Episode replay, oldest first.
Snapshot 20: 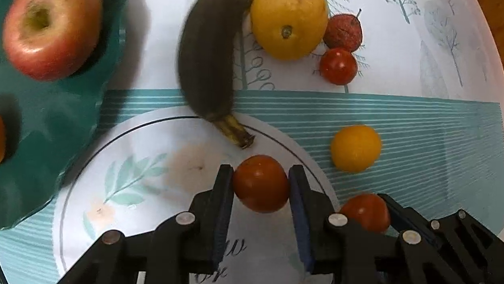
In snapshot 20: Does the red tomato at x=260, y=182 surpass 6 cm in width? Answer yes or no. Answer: no
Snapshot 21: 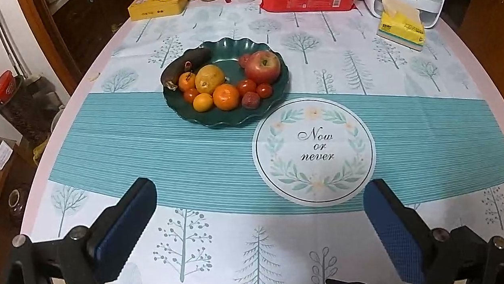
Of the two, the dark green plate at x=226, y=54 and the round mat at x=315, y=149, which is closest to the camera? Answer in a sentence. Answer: Of the round mat at x=315, y=149 and the dark green plate at x=226, y=54, the one nearer the lens is the round mat.
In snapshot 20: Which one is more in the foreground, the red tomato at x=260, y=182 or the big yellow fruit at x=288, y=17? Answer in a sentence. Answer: Of the red tomato at x=260, y=182 and the big yellow fruit at x=288, y=17, the lower depth value goes to the red tomato.
